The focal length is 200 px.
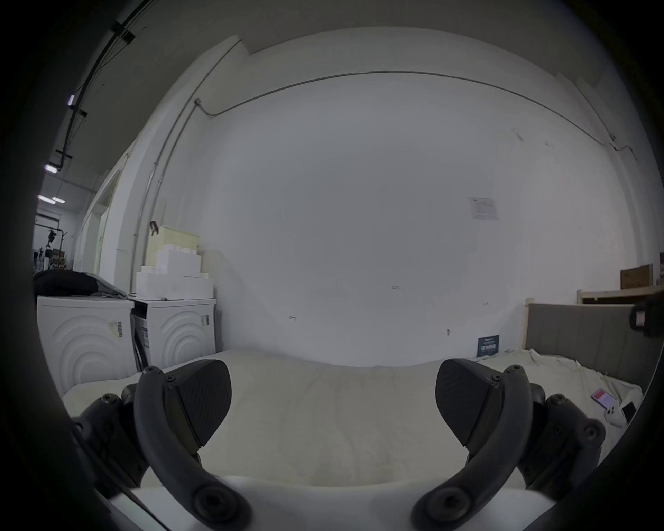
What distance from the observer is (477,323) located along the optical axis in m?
0.970

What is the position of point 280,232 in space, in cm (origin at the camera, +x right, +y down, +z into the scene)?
(-36.4, -23.3, 132.1)

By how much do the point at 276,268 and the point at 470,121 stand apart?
2026mm

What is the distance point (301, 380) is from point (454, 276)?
1.032 metres

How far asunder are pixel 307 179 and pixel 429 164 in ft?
2.888

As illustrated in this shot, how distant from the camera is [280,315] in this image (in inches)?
49.12

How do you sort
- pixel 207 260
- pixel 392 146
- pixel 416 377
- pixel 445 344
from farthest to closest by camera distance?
pixel 207 260 > pixel 392 146 > pixel 445 344 > pixel 416 377

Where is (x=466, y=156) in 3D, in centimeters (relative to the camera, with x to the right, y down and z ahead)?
(99.6, -81.7, 108.9)

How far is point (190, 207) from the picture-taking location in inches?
63.08

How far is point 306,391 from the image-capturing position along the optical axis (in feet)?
2.317

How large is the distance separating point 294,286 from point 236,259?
0.533 metres

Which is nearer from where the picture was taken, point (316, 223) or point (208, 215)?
point (316, 223)

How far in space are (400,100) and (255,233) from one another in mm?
1694

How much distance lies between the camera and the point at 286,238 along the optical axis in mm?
1306

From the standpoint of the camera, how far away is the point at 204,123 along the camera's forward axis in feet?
5.676

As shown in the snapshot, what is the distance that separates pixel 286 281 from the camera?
1267 mm

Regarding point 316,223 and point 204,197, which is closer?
point 316,223

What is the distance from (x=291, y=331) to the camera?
121.6 centimetres

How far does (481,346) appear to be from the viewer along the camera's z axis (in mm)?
942

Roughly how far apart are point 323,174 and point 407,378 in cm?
136.7

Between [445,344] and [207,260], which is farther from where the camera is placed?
[207,260]

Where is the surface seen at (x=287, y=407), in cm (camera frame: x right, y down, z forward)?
(-16.1, 50.7, 57.6)

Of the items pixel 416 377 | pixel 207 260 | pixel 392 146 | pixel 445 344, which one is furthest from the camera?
pixel 207 260
